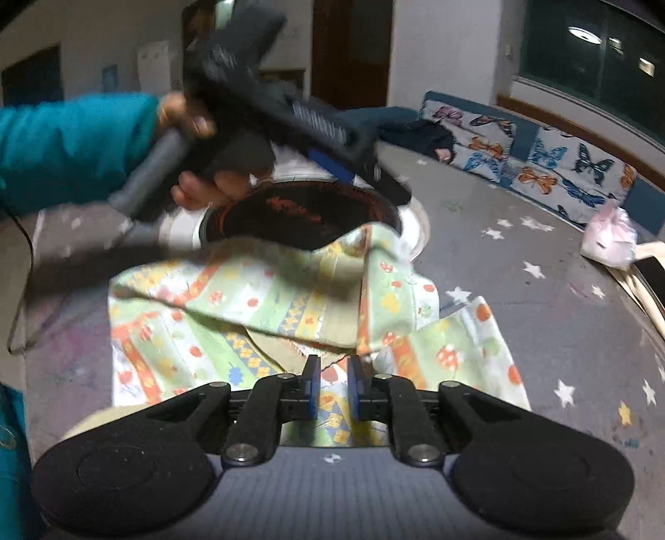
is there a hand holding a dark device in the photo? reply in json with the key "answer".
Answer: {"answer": "yes"}
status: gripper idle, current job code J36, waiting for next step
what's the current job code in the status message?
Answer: the current job code is J36.
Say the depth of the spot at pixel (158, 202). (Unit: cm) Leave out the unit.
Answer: 19.9
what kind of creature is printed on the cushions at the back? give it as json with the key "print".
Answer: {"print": "butterflies"}
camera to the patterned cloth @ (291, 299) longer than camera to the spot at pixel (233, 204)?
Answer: No
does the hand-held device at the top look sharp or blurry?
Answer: a bit blurry
